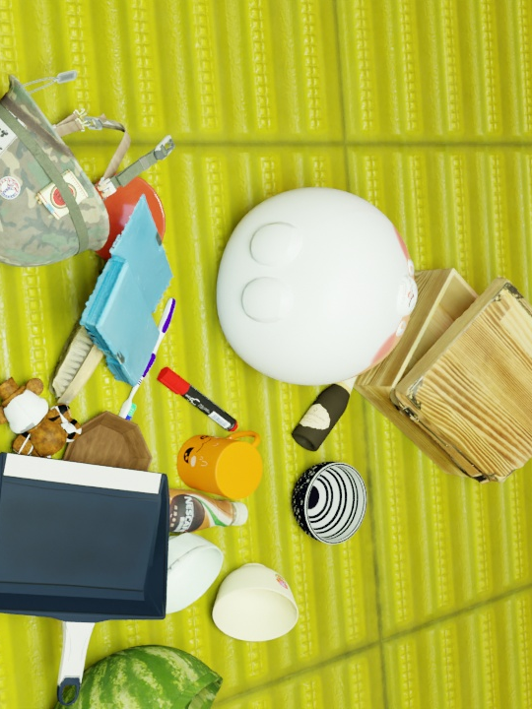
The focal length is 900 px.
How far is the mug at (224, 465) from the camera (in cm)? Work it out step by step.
Opposite edges: (176, 465), (262, 465)
Actual span across the view ~ 11.8 cm
Apparent span = 262 - 176 = 86 px
Depth = focal length * actual span / apparent span = 900 * 11.8 / 86 = 123.5 cm
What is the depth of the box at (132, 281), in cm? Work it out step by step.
Opposite edges: (144, 199), (131, 386)
Actual span across the view ~ 23.1 cm
Apparent span = sqrt((144 - 131)**2 + (386 - 199)**2) = 187 px
Depth = focal length * actual span / apparent span = 900 * 23.1 / 187 = 111.2 cm
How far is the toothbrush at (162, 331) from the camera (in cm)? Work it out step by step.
Opposite edges: (173, 298), (123, 418)
Actual span across the view ~ 17.6 cm
Apparent span = sqrt((173 - 123)**2 + (418 - 298)**2) = 130 px
Depth = focal length * actual span / apparent span = 900 * 17.6 / 130 = 121.8 cm
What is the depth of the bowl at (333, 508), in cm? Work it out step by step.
Opposite edges: (329, 461), (329, 544)
Actual span across the view ~ 12.4 cm
Apparent span = 544 - 461 = 83 px
Depth = focal length * actual span / apparent span = 900 * 12.4 / 83 = 134.5 cm
